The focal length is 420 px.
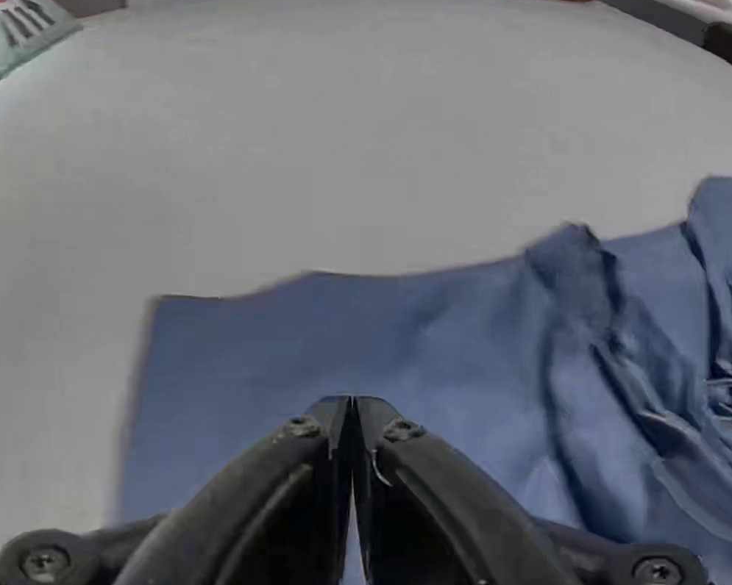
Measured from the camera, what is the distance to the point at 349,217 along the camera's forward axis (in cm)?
22.9

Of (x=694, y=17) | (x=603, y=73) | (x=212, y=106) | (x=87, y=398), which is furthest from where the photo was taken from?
(x=694, y=17)

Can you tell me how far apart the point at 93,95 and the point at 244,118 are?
25.2 centimetres

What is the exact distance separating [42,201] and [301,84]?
25.7cm

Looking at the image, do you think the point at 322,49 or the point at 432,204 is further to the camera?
the point at 322,49

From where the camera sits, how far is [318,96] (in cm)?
34.1

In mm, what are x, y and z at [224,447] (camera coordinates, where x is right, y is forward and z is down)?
(-51, 144, 58)

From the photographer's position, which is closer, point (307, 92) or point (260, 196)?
point (260, 196)

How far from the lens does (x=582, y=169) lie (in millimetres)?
261

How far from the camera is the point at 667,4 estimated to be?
133.8cm

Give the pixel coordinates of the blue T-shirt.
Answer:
(416, 370)

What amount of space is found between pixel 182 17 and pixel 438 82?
0.647 metres

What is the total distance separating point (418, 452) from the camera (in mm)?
84

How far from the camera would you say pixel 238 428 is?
14.9 cm

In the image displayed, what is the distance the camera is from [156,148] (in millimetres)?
291

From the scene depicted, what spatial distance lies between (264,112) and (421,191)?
0.554 ft

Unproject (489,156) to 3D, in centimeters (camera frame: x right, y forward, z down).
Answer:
(8.6, 27.0, -9.2)

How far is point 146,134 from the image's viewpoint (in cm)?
30.6
